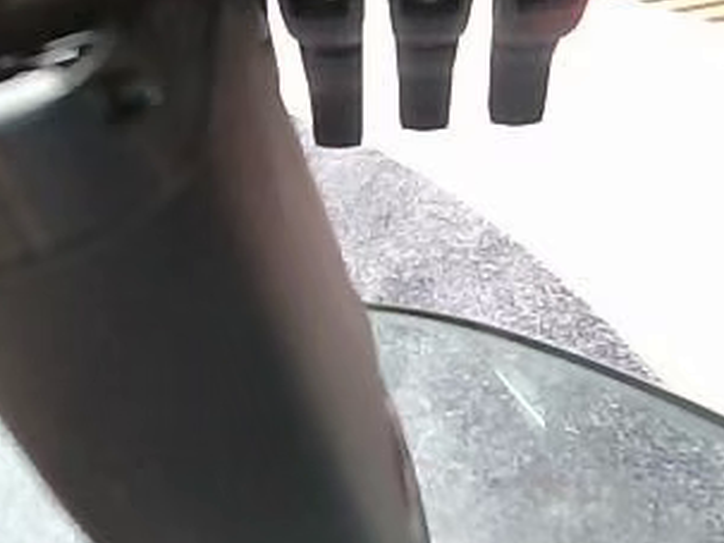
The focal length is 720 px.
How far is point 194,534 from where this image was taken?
6.6 cm

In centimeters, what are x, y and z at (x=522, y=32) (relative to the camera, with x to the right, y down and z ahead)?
(2.8, -4.2, 12.1)

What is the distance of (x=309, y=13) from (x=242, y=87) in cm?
6.8

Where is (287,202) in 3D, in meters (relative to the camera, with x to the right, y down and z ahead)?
(-0.006, -0.006, 0.062)

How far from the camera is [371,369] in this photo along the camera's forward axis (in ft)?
0.26

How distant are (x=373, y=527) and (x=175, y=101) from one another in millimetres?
50

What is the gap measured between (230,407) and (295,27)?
8.8 cm

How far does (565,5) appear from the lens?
0.369ft

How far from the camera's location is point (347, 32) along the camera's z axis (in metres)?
0.13

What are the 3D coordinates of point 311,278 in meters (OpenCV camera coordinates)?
(-0.004, 0.001, 0.065)

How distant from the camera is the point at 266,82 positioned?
6.1 centimetres

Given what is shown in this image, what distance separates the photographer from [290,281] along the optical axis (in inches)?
2.44

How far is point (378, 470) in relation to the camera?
7.9cm

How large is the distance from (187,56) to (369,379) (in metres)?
0.04

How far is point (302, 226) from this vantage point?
64 millimetres

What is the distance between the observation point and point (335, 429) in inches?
2.75
